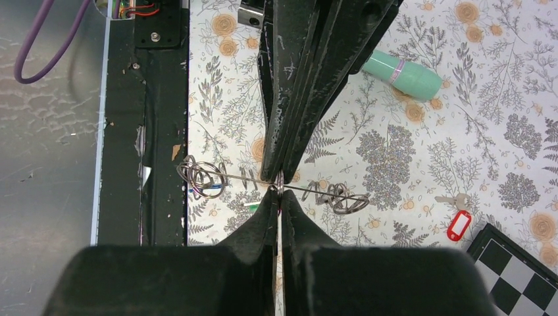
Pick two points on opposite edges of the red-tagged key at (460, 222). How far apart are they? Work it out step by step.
Physical span ≈ 4.8 cm
Endpoints: (451, 239), (467, 211)
Span in the image = √((467 - 451)² + (239 - 211)²) = 32 px
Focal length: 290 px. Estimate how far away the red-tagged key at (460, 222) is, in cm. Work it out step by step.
Distance = focal length · physical span / span in the image = 290 · 4.8 / 32 = 43.5 cm
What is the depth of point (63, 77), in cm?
43.1
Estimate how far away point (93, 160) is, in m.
0.411
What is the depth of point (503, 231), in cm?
41.5
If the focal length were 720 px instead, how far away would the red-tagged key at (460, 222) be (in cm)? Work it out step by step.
Distance = focal length · physical span / span in the image = 720 · 4.8 / 32 = 108.0 cm
